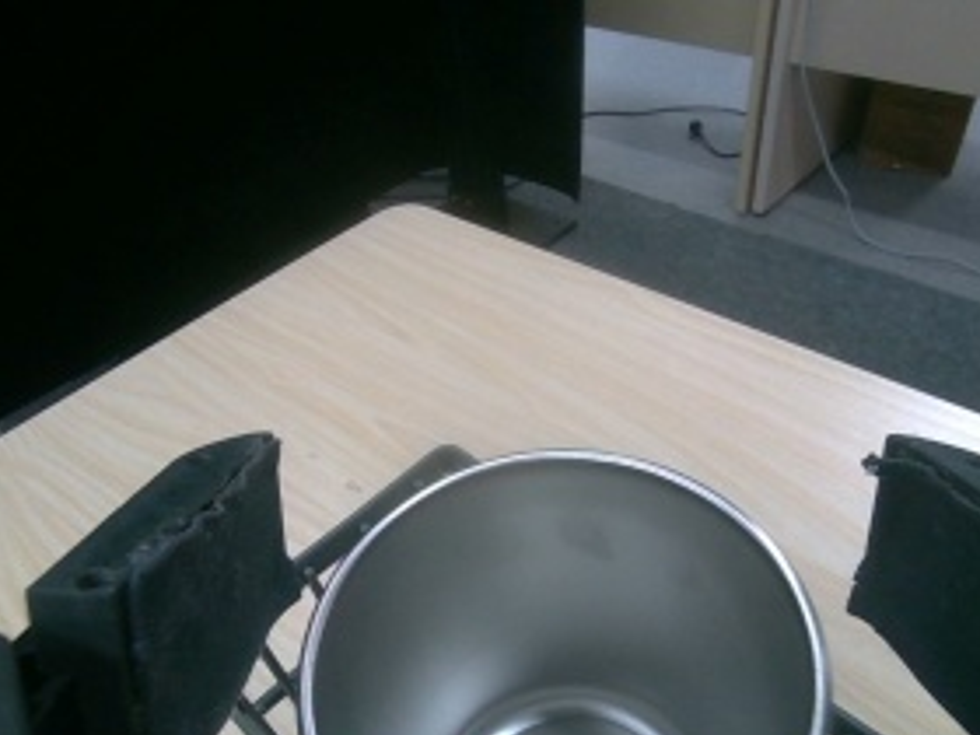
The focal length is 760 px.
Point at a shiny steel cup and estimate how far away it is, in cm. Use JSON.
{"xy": [544, 624], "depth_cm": 17.3}
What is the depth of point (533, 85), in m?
1.317
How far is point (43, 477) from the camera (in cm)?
38.1
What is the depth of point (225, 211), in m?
0.994
